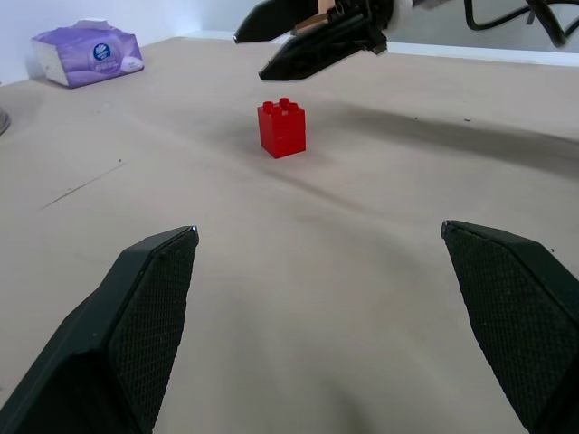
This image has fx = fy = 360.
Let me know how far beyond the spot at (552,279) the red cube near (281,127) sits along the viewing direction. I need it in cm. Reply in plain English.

The red cube near (281,127) is 22.6 cm farther back.

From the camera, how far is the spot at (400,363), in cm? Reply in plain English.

Estimated at 14.2 cm.

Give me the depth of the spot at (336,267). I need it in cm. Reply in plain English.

It's 19.3 cm away.

